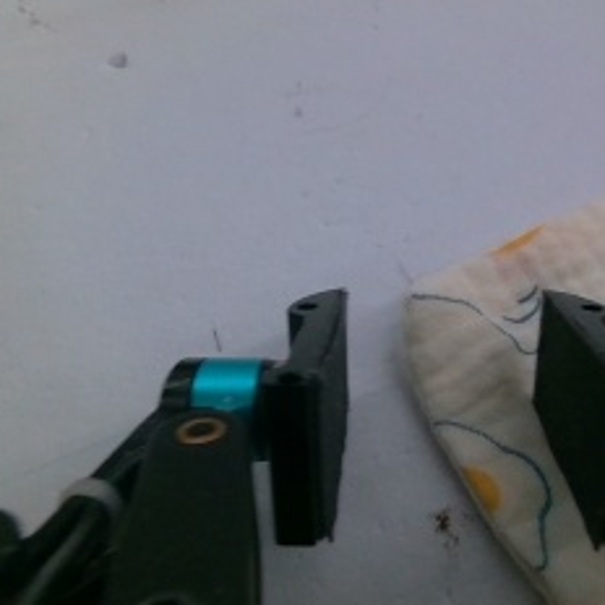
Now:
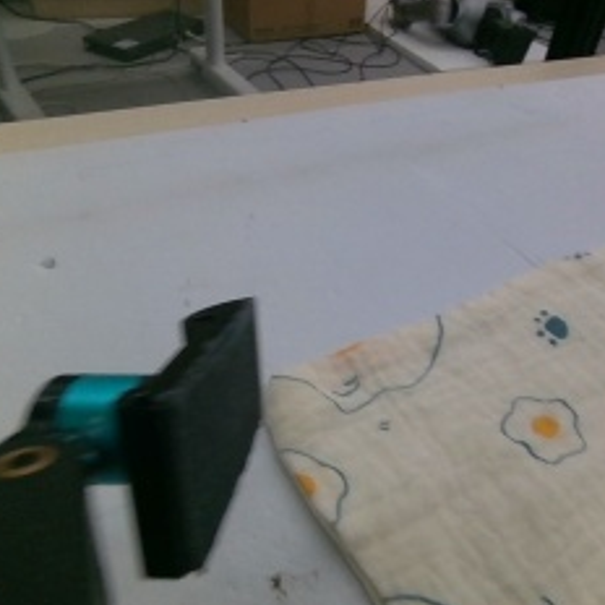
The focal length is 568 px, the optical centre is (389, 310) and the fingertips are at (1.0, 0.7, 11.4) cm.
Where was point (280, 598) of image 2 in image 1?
[449, 546]
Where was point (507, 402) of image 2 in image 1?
out of view
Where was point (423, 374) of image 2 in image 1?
out of view
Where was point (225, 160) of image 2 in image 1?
out of view
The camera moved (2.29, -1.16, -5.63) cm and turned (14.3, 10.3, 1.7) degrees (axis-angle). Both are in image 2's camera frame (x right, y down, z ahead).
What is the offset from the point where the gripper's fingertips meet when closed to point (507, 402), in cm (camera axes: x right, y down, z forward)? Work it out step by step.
Same point in image 1: out of view, so can't triangulate
Estimated depth: about 20.1 cm
Right of the camera = (x - centre x) * depth / focal length = (507 - 389) * 20.1 / 568 = 4.2 cm
Down from the camera = (y - centre y) * depth / focal length = (402 - 310) * 20.1 / 568 = 3.3 cm
Offset = (right, down, depth) - fingertips = (4.2, 3.3, 20.1) - (1.0, 0.7, 11.4) = (3.2, 2.6, 8.7) cm
Would the fingertips close on that exact spot? no
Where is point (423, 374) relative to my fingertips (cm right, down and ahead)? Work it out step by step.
Same point in image 1: out of view, so can't triangulate
Estimated depth: about 20.6 cm
Right of the camera = (x - centre x) * depth / focal length = (423 - 389) * 20.6 / 568 = 1.2 cm
Down from the camera = (y - centre y) * depth / focal length = (374 - 310) * 20.6 / 568 = 2.3 cm
Offset = (right, down, depth) - fingertips = (1.2, 2.3, 20.6) - (1.0, 0.7, 11.4) = (0.2, 1.6, 9.2) cm
Would the fingertips close on that exact spot? no
